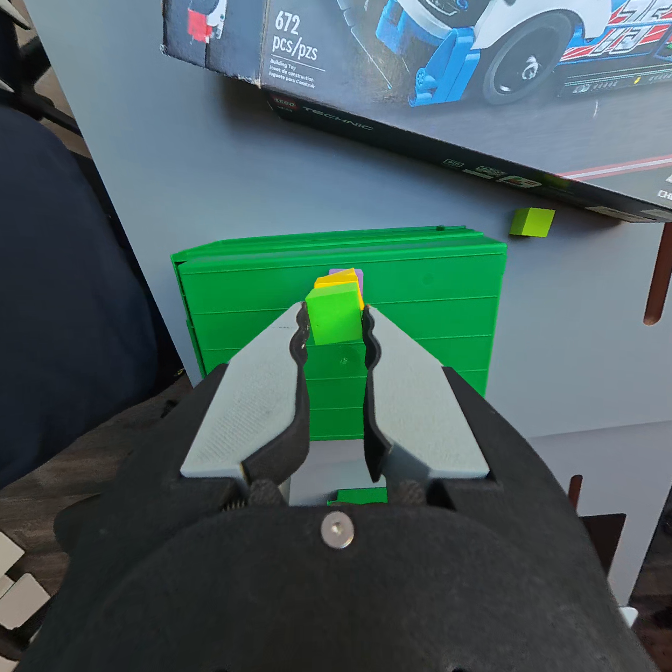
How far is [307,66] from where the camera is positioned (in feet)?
0.673

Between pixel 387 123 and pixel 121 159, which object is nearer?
pixel 387 123

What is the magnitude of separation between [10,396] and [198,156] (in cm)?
26.6

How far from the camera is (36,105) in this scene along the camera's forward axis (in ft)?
2.279

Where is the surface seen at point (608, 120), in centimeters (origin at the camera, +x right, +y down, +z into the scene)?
(20.5, -16.2, 21.2)

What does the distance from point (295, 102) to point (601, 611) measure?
0.975 ft

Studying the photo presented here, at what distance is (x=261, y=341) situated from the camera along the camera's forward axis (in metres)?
0.105

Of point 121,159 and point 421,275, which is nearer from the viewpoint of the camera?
point 421,275

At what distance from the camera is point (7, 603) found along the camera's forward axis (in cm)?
181.0

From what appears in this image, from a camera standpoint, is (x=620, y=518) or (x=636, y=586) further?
(x=636, y=586)

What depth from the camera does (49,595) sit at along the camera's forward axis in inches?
78.97

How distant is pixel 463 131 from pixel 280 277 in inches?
7.13

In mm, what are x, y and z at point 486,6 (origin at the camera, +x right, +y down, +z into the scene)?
(103, -224, 192)

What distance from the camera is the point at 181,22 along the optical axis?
195 mm

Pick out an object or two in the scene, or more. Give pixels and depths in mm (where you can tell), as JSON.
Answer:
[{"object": "green plastic box", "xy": [418, 327], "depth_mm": 244}, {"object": "large toy-car box", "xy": [436, 72], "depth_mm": 205}, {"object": "bright green block", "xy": [333, 316], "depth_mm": 137}, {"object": "purple block", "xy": [360, 283]}, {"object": "lime green block", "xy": [531, 222], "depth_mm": 282}, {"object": "yellow block", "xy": [336, 280]}]

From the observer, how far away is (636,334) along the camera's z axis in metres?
0.349

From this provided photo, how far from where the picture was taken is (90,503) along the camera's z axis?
100.8 cm

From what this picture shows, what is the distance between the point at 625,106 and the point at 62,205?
0.475 meters
